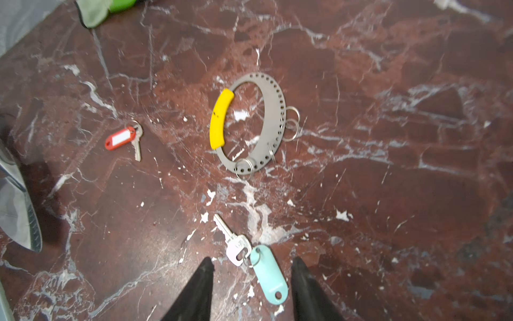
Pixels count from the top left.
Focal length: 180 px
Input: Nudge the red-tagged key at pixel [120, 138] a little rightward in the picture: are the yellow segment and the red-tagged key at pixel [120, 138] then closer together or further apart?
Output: closer together
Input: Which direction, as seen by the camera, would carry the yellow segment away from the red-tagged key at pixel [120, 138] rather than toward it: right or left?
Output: right
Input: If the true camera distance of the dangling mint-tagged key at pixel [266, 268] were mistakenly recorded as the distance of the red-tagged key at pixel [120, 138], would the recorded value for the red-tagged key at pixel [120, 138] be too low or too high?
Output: too low
